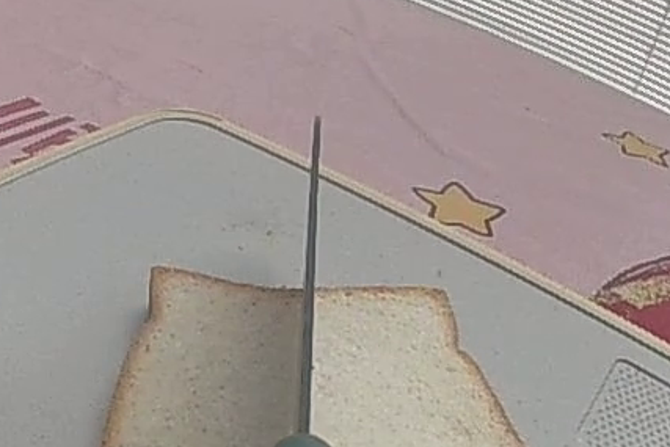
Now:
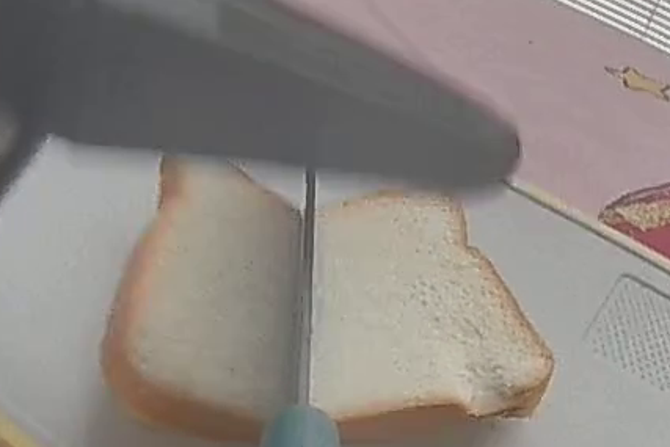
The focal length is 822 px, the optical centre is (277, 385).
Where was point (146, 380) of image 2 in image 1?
out of view
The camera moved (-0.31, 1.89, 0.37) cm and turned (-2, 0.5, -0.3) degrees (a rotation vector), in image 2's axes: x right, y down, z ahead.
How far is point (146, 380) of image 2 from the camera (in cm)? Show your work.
In image 1: out of view, so can't triangulate
Depth ≈ 17.3 cm
